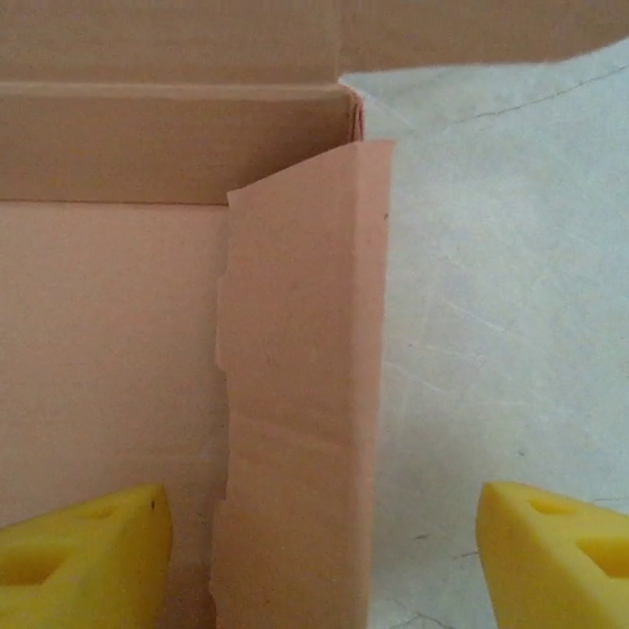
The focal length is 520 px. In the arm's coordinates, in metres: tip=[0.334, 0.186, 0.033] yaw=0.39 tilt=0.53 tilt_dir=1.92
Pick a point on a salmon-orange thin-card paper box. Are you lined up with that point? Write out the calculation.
Salmon-orange thin-card paper box: at (109, 406)
Going straight down, the gripper lands at: (320, 481)
Error right in the picture ≈ -0.047 m
Error up in the picture ≈ 0.017 m
Picture right, in the arm's axes = (cos(yaw), sin(yaw)) = (cos(0.39), sin(0.39)) = (0.925, 0.380)
Picture up, in the arm's axes = (-sin(yaw), cos(yaw)) = (-0.380, 0.925)
Move = error right · picture right + error up · picture up = -0.047 · (0.925, 0.380) + 0.017 · (-0.380, 0.925) = (-0.050, -0.002) m
Target = tip + move = (0.334, 0.186) + (-0.050, -0.002) = (0.284, 0.184) m
Length of the move = √((-0.050)² + (-0.002)²) = 0.050 m
Lined up (within 0.02 m)? 0.050 ≥ 0.02, so no
